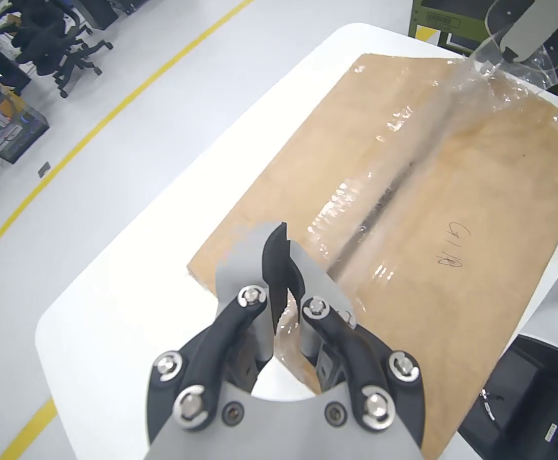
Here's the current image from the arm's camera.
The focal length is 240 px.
Prompt: ok so the spot at pixel (x=179, y=290) and the blk pen scribble @ (x=452, y=250), which one is further away from the camera in this shot
Response: the spot at pixel (x=179, y=290)

Prompt: The spot at pixel (x=135, y=399) and the spot at pixel (x=89, y=252): which one is nearer to the camera?
Response: the spot at pixel (x=135, y=399)

Prompt: please estimate depth for the spot at pixel (x=503, y=364)
(Unit: millimeters)
Response: about 510 millimeters

Prompt: Which has the larger distance to the camera, the spot at pixel (x=443, y=261) or the spot at pixel (x=276, y=161)?
Response: the spot at pixel (x=276, y=161)

Prompt: Could you estimate how far the spot at pixel (x=206, y=70) is from the camera? (Unit: millimeters)
Response: about 1772 millimeters

Prompt: How far are the blk pen scribble @ (x=452, y=250) and the spot at pixel (x=503, y=364) from each other? (Unit: millimeters)
Response: about 619 millimeters

